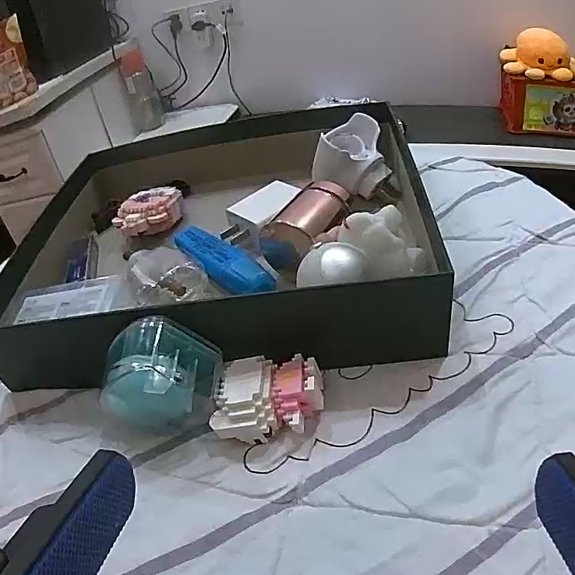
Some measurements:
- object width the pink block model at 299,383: 0.9 inches
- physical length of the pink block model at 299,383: 1.4 inches
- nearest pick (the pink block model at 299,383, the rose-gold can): the pink block model
